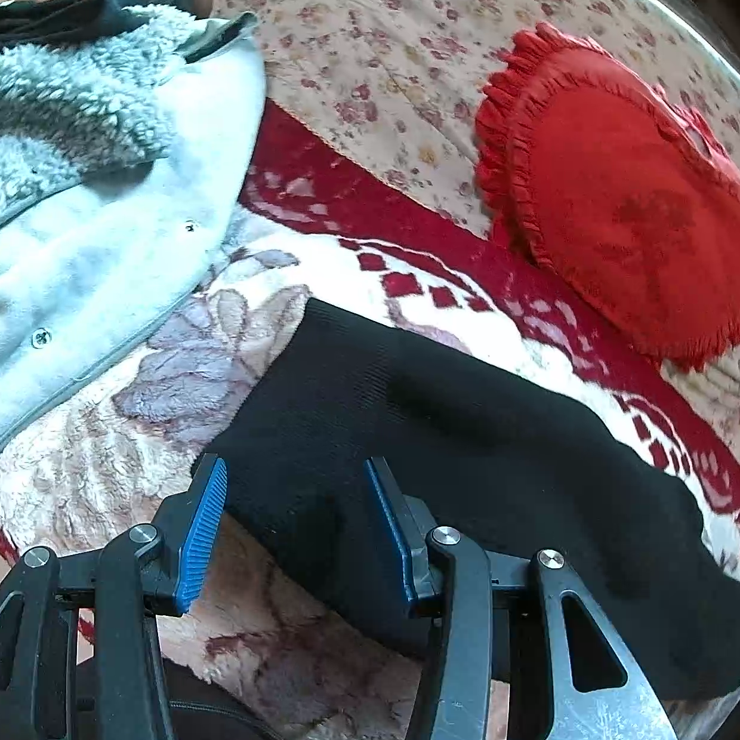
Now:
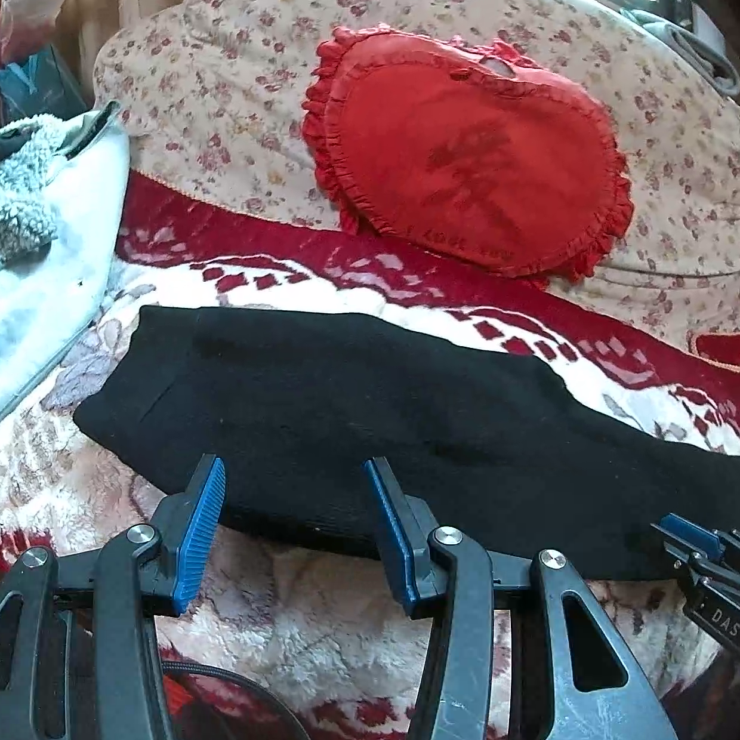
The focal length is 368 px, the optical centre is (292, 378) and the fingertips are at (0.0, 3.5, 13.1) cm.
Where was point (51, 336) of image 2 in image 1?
[139, 298]
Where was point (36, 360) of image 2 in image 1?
[112, 331]
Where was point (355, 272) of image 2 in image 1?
[540, 319]
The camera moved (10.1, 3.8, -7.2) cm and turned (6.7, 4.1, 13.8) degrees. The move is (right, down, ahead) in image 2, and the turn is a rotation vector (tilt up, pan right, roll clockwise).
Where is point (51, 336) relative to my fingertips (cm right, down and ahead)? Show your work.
In image 1: (139, 298)
Lens distortion: too large to triangulate
Estimated depth ≈ 27.5 cm
Right of the camera ≈ -21.6 cm
Down from the camera ≈ -3.7 cm
Offset = (right, down, depth) − fingertips = (-21.6, -3.7, 27.5) − (0.0, 3.5, 13.1) = (-21.6, -7.2, 14.4) cm
Between the fingers? no
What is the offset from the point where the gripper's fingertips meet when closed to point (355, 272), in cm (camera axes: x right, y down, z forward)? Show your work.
In image 1: (540, 319)
Lens distortion: too large to triangulate
Estimated depth ≈ 32.1 cm
Right of the camera ≈ 5.7 cm
Down from the camera ≈ -9.7 cm
Offset = (right, down, depth) − fingertips = (5.7, -9.7, 32.1) − (0.0, 3.5, 13.1) = (5.7, -13.2, 19.0) cm
Between the fingers? no
